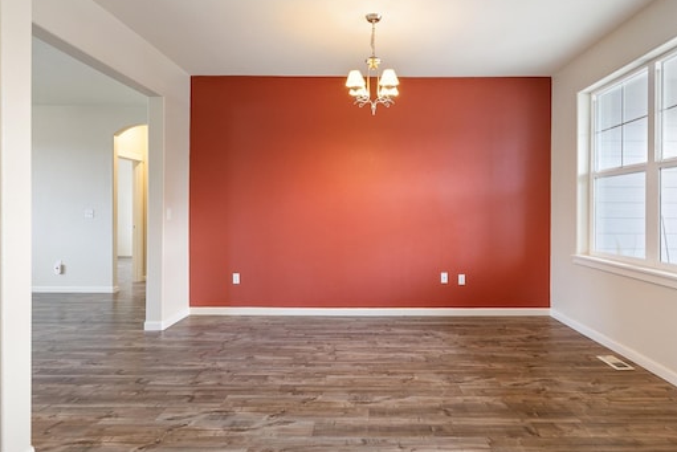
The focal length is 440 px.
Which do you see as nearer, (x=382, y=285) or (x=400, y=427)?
(x=400, y=427)

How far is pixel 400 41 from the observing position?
401 centimetres

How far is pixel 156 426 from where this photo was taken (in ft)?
8.70

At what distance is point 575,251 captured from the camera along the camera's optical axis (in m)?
4.51

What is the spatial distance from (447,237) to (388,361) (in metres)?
1.98

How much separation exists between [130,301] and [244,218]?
2302 mm

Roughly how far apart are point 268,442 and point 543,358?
7.97 feet

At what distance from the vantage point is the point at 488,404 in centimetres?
280

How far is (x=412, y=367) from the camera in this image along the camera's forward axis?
351 centimetres

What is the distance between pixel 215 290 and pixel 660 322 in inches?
175

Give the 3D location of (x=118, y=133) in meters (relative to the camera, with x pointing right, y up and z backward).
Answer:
(-3.34, 1.42, -7.02)

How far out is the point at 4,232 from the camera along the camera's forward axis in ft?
6.97

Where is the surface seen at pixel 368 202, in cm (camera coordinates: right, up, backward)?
(37, 28, -523)

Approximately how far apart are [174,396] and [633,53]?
14.1 ft

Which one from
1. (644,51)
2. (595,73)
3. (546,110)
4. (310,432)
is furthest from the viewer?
(546,110)

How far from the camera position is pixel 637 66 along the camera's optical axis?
3.53 metres

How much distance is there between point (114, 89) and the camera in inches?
232

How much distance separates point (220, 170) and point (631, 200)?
169 inches

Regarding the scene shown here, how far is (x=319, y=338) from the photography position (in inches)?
172

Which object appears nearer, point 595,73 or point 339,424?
point 339,424

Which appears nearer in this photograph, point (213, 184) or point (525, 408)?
point (525, 408)

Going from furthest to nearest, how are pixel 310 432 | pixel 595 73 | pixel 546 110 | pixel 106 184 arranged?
pixel 106 184 → pixel 546 110 → pixel 595 73 → pixel 310 432

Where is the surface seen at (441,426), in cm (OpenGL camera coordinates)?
(60, -116, -254)
